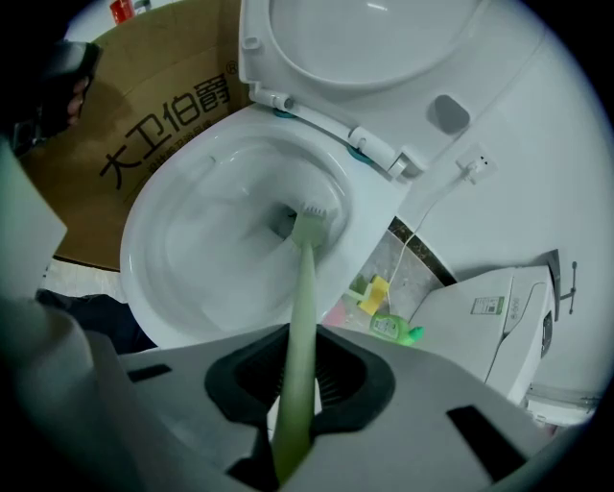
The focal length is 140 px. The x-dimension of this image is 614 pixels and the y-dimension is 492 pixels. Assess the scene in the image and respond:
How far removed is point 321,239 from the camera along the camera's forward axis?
0.206 metres

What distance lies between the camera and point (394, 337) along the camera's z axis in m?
0.359

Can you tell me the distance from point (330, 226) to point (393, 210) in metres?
0.100

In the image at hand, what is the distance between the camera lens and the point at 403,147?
140 millimetres

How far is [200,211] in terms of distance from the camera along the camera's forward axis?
251mm

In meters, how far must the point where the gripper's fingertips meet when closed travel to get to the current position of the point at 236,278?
0.210

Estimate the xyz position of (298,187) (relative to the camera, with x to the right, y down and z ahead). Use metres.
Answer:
(-0.018, -0.137, 0.298)

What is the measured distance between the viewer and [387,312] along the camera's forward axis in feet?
1.710

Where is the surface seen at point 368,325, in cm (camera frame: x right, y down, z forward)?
(23.7, 28.6, 49.9)

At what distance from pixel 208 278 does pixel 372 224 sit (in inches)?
11.38

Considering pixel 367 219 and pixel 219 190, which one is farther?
pixel 219 190

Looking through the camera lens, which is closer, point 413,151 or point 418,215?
point 413,151

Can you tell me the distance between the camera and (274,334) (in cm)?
8.4

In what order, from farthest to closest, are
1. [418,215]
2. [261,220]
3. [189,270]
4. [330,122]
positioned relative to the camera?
[418,215] → [261,220] → [189,270] → [330,122]

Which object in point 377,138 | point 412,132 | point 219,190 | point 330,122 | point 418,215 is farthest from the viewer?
point 418,215

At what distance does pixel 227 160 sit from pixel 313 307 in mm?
318

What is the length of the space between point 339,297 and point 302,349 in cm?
7.9

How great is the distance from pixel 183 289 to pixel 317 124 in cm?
35.2

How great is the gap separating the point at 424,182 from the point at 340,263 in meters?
0.434

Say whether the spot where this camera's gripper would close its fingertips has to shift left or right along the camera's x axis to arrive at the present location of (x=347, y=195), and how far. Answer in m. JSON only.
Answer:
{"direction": "right", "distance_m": 0.064}

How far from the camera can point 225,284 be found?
9.76 inches

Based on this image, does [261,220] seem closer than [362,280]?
Yes

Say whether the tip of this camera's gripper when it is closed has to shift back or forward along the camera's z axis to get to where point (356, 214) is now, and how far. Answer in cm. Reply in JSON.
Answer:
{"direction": "forward", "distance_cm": 7.0}

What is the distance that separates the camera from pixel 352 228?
0.563 feet

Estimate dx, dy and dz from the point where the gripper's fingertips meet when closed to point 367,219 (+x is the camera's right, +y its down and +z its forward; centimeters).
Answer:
(8.5, -9.3, 7.0)

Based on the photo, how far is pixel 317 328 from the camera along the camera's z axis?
0.094 m

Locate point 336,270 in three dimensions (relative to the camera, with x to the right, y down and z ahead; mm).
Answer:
(32, 21, 156)
